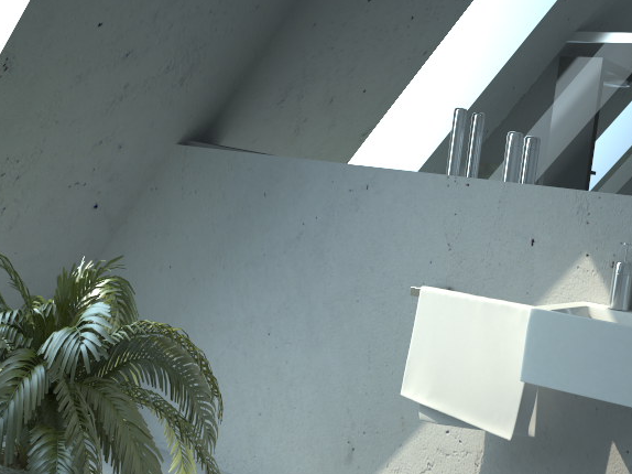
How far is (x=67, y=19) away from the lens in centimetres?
316

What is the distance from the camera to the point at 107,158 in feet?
12.4

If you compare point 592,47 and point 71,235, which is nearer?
point 592,47

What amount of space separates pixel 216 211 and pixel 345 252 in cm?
63

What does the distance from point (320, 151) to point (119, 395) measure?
54.2 inches

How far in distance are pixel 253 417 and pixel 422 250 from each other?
3.18 feet

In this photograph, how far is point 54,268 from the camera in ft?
13.4

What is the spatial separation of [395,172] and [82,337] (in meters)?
1.29

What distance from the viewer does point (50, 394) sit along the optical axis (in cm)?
275

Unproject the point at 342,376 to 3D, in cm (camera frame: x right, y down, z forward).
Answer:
(10, 49, 345)

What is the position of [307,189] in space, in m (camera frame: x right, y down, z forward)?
(-0.03, -0.17, 3.56)

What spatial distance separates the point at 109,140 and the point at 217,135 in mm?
470

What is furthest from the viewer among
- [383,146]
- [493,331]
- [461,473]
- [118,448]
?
[383,146]

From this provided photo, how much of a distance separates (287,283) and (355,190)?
0.45 metres

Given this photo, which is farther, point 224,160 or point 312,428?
point 224,160

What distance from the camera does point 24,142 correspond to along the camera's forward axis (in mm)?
3452

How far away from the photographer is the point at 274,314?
364cm

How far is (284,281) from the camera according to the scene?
3.61 meters

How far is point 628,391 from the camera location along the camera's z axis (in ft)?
7.97

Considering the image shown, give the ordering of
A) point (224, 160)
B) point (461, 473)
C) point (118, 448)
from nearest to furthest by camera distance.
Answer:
point (118, 448)
point (461, 473)
point (224, 160)

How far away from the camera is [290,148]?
3.76 metres

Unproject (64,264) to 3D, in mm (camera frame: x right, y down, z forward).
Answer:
(-1036, 113, 4104)

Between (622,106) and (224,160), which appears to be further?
(224,160)
